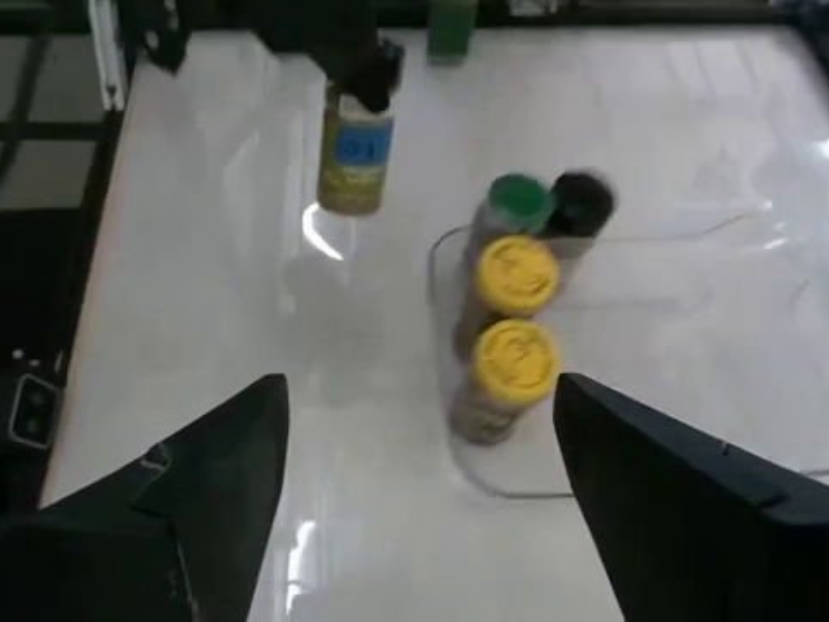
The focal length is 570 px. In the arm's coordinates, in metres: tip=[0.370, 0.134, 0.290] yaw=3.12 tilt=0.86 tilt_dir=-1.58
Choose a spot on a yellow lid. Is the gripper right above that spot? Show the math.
Yellow lid: at (517, 266)
Going straight down, the gripper lands at: (405, 555)
Offset right in the image ≈ 0.068 m
Offset up in the image ≈ 0.150 m
Image right, in the arm's axes = (cos(yaw), sin(yaw)) = (cos(3.12), sin(3.12)) = (-1.000, 0.022)
Image up, in the arm's axes = (-sin(yaw), cos(yaw)) = (-0.022, -1.000)
Move = offset right * image right + offset up * image up = 0.068 * (-1.000, 0.022) + 0.150 * (-0.022, -1.000) = (-0.071, -0.149) m
Target = tip + move = (0.370, 0.134) + (-0.071, -0.149) = (0.299, -0.015) m
Length of the move = sqrt((-0.071)^2 + (-0.149)^2) = 0.165 m
Lined up (within 0.02 m)? 0.165 >= 0.02, so no
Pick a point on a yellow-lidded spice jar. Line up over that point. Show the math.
Yellow-lidded spice jar: at (517, 361)
Going straight down, the gripper lands at: (405, 555)
Offset right in the image ≈ 0.061 m
Offset up in the image ≈ 0.089 m
Image right, in the arm's axes = (cos(yaw), sin(yaw)) = (cos(3.12), sin(3.12)) = (-1.000, 0.022)
Image up, in the arm's axes = (-sin(yaw), cos(yaw)) = (-0.022, -1.000)
Move = offset right * image right + offset up * image up = 0.061 * (-1.000, 0.022) + 0.089 * (-0.022, -1.000) = (-0.063, -0.088) m
Target = tip + move = (0.370, 0.134) + (-0.063, -0.088) = (0.307, 0.046) m
Length of the move = sqrt((-0.063)^2 + (-0.088)^2) = 0.108 m
Lined up before moving (within 0.02 m)? 0.108 >= 0.02, so no
